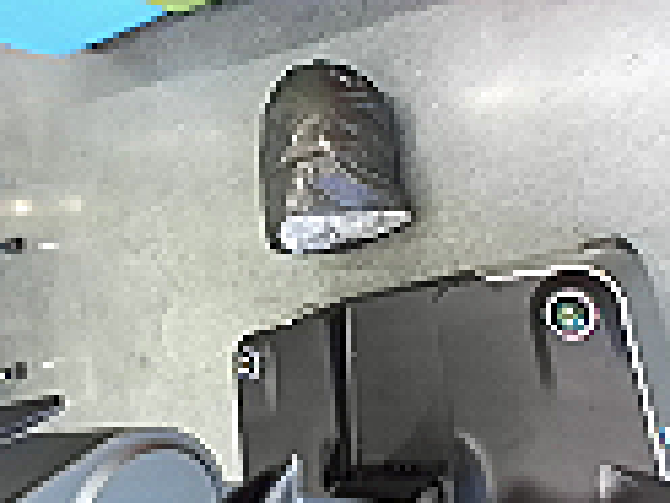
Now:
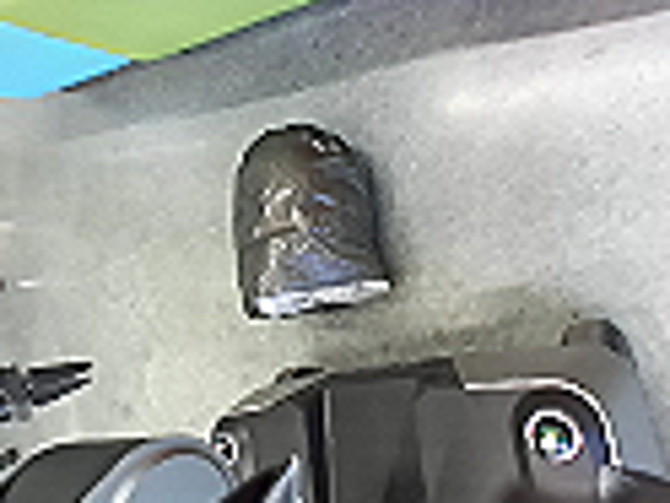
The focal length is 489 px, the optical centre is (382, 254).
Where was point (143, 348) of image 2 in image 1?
[161, 299]
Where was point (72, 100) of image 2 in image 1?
[99, 61]
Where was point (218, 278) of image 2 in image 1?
[240, 225]
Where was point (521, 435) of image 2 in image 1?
[538, 315]
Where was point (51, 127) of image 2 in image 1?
[78, 88]
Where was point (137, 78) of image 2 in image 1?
[164, 35]
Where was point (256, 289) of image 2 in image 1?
[283, 214]
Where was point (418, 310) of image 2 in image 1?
[435, 246]
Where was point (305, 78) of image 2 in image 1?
[331, 29]
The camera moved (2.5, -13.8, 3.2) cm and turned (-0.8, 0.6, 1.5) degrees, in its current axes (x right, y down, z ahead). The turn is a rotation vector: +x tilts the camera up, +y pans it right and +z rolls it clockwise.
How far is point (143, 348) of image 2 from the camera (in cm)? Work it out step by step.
In image 1: (161, 299)
Lens distortion: small
With the camera's turn undone = (161, 299) rotated by (0.8, -0.6, -1.5) degrees = (156, 298)
Disparity in y = 298 − 348 = -50 px
Pixels from centre = 298 − 254 = 44 px
Depth = (focal length × move down − pixels from centre × move ahead) / disparity = (489 × (-13.8) − 44 × 3.2) / (-50) = (-6748.2 − 140.8) / (-50) = -6889 / (-50) = 137.8 cm
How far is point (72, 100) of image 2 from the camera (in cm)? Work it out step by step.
In image 1: (99, 61)
Lens distortion: small
With the camera's turn undone = (99, 61) rotated by (0.8, -0.6, -1.5) degrees = (85, 59)
Disparity in y = 59 − 100 = -41 px
Pixels from centre = 59 − 254 = -195 px
Depth = (focal length × move down − pixels from centre × move ahead) / disparity = (489 × (-13.8) − (-195) × 3.2) / (-41) = (-6748.2 − (-624)) / (-41) = -6124.2 / (-41) = 149.4 cm
